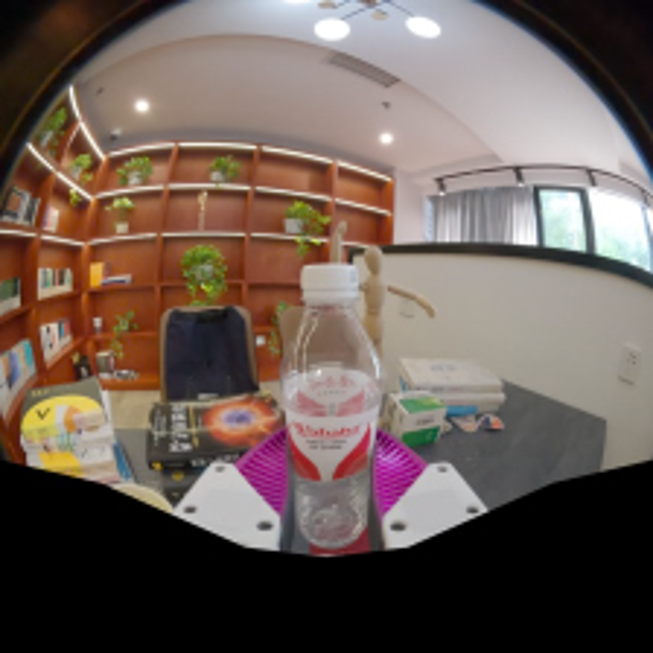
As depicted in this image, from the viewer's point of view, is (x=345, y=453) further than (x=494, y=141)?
No

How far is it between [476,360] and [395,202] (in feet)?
8.025

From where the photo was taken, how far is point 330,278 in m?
0.106

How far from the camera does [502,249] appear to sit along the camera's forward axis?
62.8 cm

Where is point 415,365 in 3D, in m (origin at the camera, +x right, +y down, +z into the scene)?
(0.202, 0.092, 0.560)

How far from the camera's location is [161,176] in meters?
1.617

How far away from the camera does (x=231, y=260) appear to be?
2.116 m

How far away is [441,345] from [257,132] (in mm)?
2319

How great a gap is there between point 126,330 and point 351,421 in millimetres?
2467

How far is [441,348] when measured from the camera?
89.9 cm

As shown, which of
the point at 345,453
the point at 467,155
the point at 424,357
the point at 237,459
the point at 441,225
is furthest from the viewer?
the point at 441,225

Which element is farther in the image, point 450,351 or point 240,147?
point 240,147

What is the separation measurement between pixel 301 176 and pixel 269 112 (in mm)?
830

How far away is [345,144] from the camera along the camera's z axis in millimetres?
2084

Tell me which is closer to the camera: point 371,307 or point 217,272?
point 371,307

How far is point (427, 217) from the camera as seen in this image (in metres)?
2.915

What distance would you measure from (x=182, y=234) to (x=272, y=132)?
124.2 centimetres

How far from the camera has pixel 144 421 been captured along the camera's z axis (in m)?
1.388

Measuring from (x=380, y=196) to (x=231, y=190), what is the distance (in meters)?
1.737

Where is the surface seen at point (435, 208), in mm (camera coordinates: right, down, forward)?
(1415, -1536, 2875)

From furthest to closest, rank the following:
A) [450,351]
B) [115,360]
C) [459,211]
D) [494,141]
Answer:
[459,211], [115,360], [494,141], [450,351]

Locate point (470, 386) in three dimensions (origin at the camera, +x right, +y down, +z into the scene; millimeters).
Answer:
(303, 128, 470)

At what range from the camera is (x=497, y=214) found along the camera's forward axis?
2.139 metres
